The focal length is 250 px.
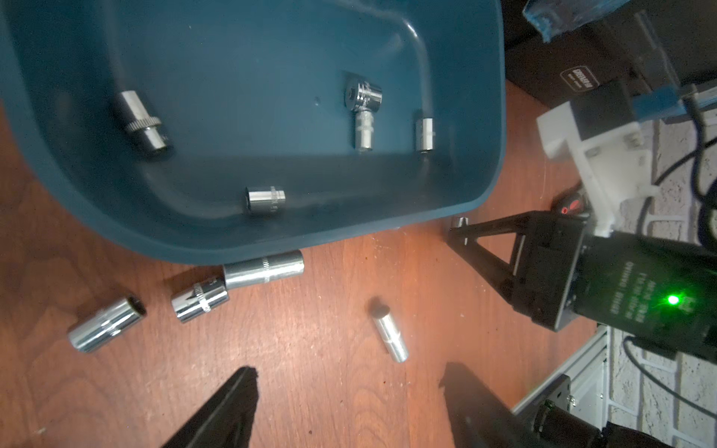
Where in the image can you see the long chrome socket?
(264, 270)

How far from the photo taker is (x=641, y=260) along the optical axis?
0.474ft

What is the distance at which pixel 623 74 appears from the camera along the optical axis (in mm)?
243

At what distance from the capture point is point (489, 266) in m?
0.21

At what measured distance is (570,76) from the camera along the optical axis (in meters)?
0.26

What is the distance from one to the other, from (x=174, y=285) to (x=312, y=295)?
0.09 metres

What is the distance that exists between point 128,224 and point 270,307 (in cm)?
10.4

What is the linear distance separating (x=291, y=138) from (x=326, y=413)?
200 millimetres

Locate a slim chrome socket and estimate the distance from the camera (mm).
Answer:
(390, 329), 212 mm

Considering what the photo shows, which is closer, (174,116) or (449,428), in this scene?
(174,116)

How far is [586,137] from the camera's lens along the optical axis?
16.0 centimetres

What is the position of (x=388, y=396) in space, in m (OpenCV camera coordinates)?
(0.032, 0.149, 0.235)

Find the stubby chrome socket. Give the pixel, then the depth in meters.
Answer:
(199,300), 0.137 meters

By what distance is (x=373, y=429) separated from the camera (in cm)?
22.7

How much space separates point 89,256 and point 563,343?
0.61 m

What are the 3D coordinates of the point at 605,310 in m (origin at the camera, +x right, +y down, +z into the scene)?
(0.152, 0.047, 0.152)

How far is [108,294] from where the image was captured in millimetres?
130

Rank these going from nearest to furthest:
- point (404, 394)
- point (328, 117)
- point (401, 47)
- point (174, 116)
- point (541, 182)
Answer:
point (174, 116) < point (328, 117) < point (401, 47) < point (404, 394) < point (541, 182)

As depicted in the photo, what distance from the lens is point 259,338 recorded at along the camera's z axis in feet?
0.56

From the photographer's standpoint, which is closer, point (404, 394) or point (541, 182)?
point (404, 394)
